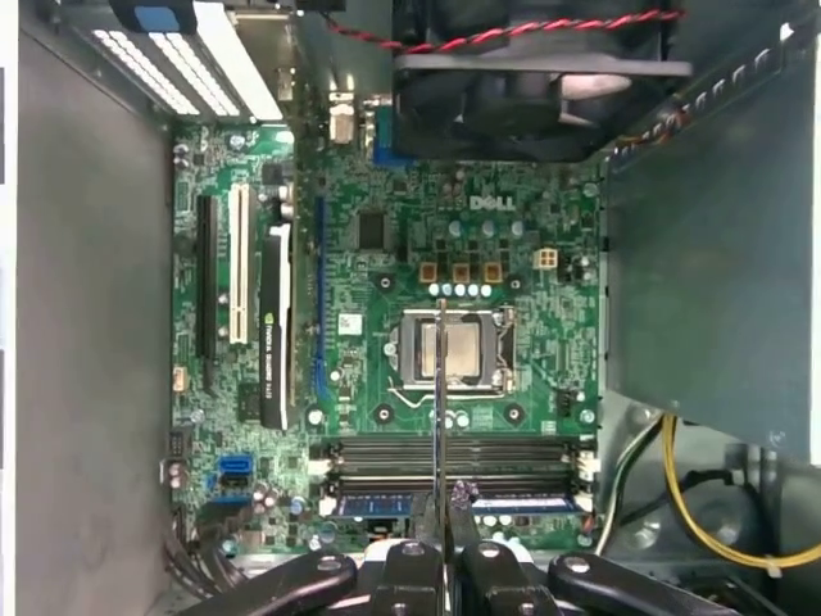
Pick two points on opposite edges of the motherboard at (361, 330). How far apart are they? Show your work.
Real span ≈ 24.4 cm
Edge pixels: (173, 323), (598, 339)
Apparent span = √((598 − 173)² + (339 − 323)²) = 425 px
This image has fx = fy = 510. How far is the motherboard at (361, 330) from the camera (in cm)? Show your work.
Distance = focal length × real span / apparent span = 510 × 24.4 / 425 = 29.3 cm
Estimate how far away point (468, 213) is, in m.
0.294
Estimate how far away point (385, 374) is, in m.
0.292
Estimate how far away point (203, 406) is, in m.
0.287
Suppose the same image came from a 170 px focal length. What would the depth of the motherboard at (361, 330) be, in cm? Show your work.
Distance = focal length × real span / apparent span = 170 × 24.4 / 425 = 9.8 cm
